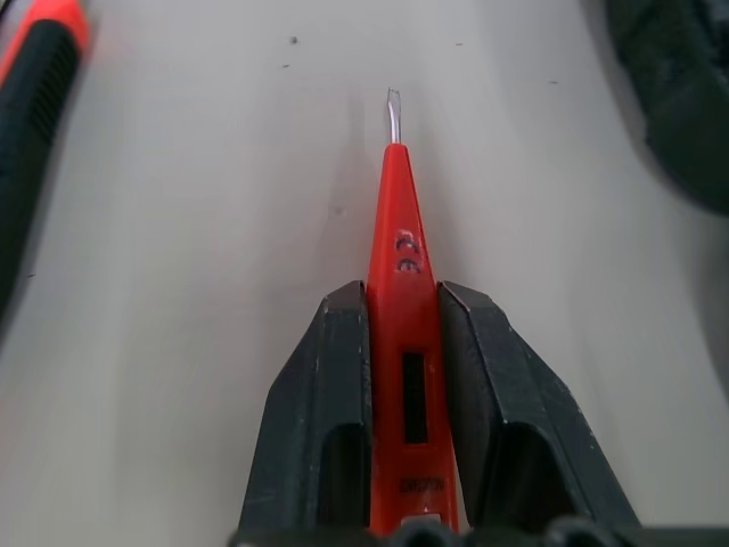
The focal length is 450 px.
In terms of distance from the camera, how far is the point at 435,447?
0.078 meters

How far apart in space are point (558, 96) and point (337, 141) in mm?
67

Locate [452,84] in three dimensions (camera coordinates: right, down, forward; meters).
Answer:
(0.025, -0.054, 0.127)

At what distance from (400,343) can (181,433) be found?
0.049 meters

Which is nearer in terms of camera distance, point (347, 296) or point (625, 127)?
point (347, 296)

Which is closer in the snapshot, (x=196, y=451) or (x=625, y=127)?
(x=196, y=451)

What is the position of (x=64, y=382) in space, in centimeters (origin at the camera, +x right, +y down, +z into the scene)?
(-6.3, 2.2, 9.3)

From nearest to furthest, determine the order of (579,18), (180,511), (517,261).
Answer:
(180,511), (517,261), (579,18)

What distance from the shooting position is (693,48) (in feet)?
0.351

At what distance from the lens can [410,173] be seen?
0.341 ft

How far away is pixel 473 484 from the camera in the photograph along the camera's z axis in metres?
0.068

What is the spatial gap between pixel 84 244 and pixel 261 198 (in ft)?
0.138

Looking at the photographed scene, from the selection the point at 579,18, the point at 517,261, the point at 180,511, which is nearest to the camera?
the point at 180,511

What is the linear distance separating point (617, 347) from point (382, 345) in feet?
0.189

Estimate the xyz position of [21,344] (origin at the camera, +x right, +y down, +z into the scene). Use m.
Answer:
(-0.073, 0.015, 0.094)

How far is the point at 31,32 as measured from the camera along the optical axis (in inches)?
4.32

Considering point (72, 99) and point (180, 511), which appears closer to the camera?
point (180, 511)

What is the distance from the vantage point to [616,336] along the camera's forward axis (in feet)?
0.336

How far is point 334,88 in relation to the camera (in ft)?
0.405

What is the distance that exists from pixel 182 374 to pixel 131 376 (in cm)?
1.1

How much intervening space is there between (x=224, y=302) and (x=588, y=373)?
0.270ft

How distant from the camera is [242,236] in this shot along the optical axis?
0.350 feet

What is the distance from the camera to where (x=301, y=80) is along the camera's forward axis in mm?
123
